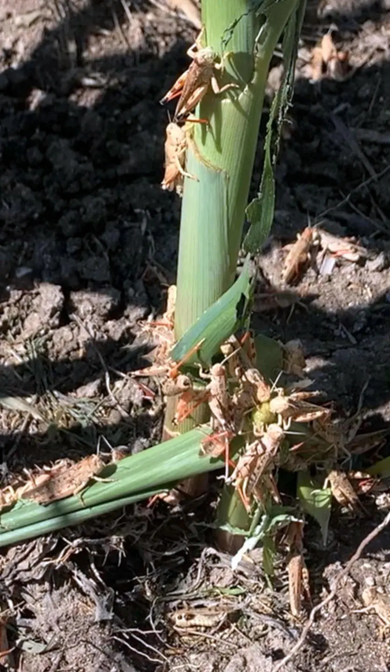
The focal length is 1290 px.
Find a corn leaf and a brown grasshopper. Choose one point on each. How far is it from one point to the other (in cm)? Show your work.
Corn leaf: pixel (217, 322), depth ≈ 51.2 cm
Brown grasshopper: pixel (296, 567), depth ≈ 57.9 cm
Difference across the image ≈ 11.5 cm
Depth difference = 57.9 − 51.2 = 6.7 cm
Distance = √(difference across the image² + depth difference²) = √(11.5² + 6.7²) = 13.3 cm
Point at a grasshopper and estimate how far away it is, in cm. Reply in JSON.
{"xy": [196, 79], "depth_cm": 46.8}
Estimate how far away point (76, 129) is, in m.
0.765
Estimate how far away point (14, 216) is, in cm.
72.7
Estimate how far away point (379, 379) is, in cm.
65.1
